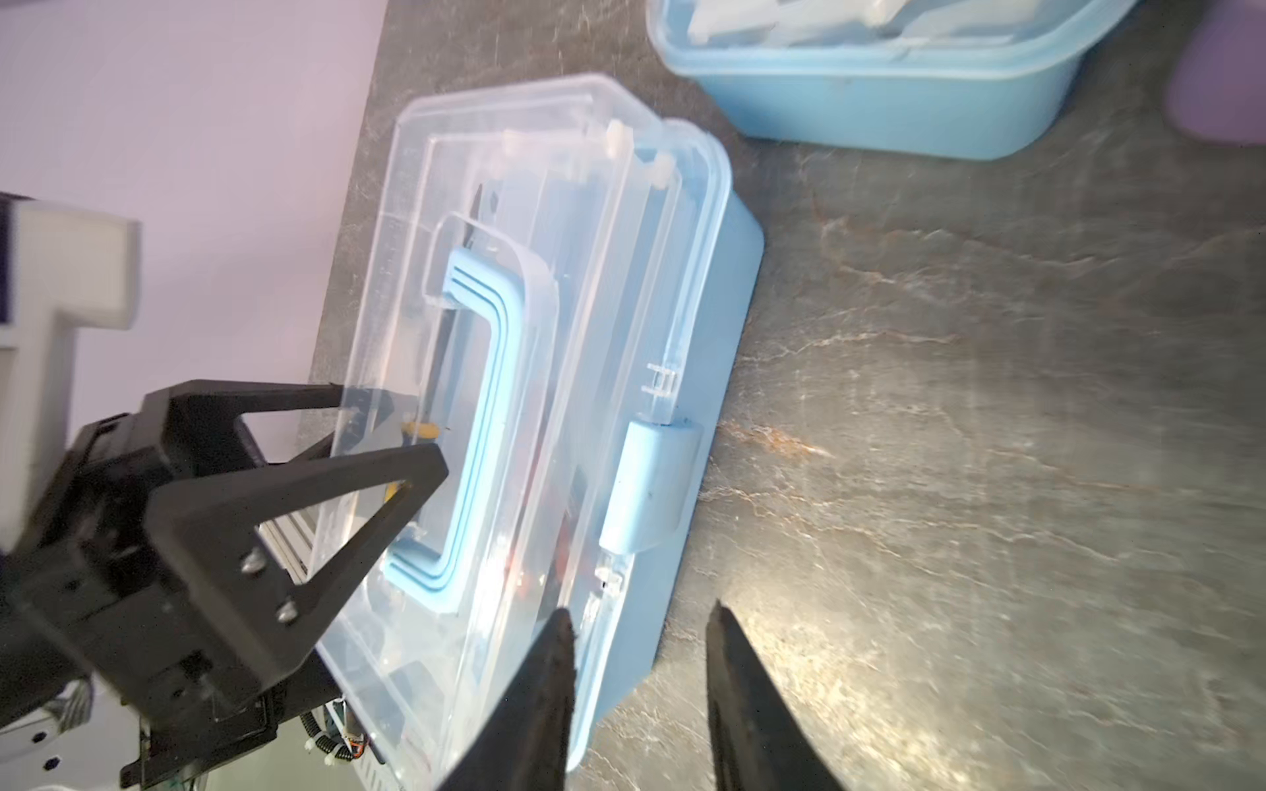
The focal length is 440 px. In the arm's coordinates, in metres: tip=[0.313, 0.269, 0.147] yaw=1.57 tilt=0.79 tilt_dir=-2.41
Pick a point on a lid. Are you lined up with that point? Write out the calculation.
Lid: pixel (719, 37)
Where the gripper would land if it went straight down: (802, 526)
Gap right in the image ≈ -0.007 m
Gap up in the image ≈ 0.184 m
Image right, in the arm's axes = (cos(yaw), sin(yaw)) = (cos(1.57), sin(1.57)) = (0.001, 1.000)
Image up, in the arm's axes = (-sin(yaw), cos(yaw)) = (-1.000, 0.001)
Move = gap right × image right + gap up × image up = -0.007 × (0.001, 1.000) + 0.184 × (-1.000, 0.001) = (-0.184, -0.007) m
New position = tip + move = (0.313, 0.269) + (-0.184, -0.007) = (0.129, 0.262) m
Distance to move = √((-0.184)² + (-0.007)²) = 0.184 m
Lined up (within 0.02 m)? 0.184 ≥ 0.02, so no
